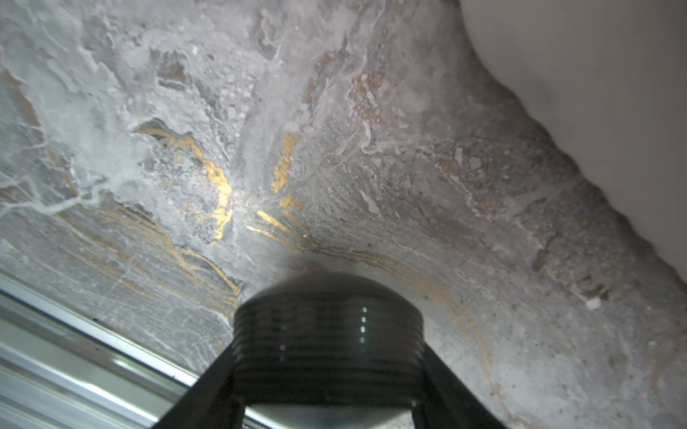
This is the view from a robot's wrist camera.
[request] What's the distance between the gripper's fingertips and the storage box located at (594, 93)?
[A] 32.1 centimeters [B] 13.1 centimeters [C] 8.4 centimeters [D] 20.5 centimeters
[reply] B
